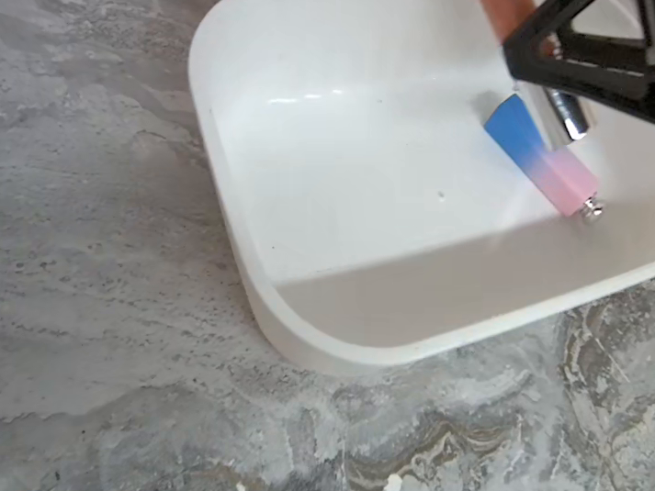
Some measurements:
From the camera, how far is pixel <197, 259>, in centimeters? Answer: 28.2
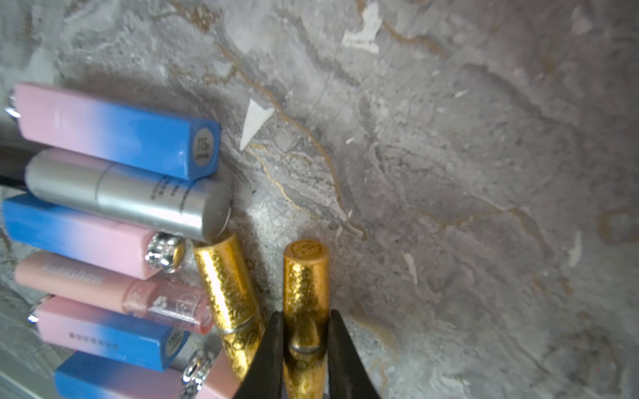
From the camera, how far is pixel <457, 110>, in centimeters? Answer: 7.5
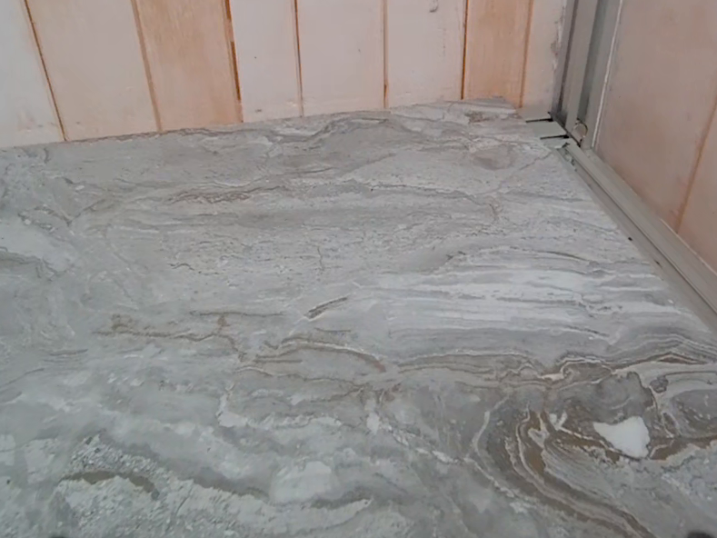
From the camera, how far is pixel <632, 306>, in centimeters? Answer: 30.9
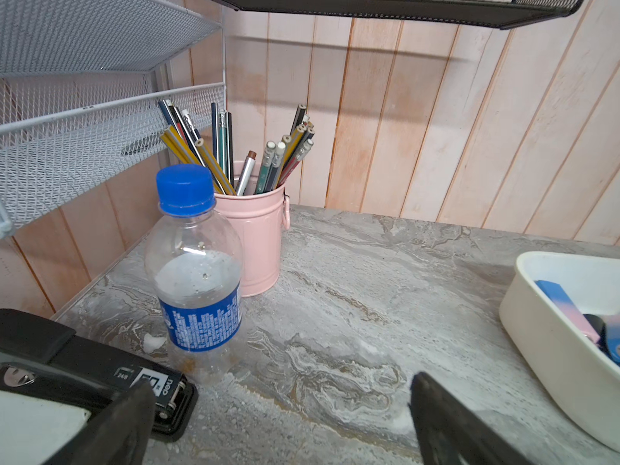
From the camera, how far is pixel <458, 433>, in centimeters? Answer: 7.3
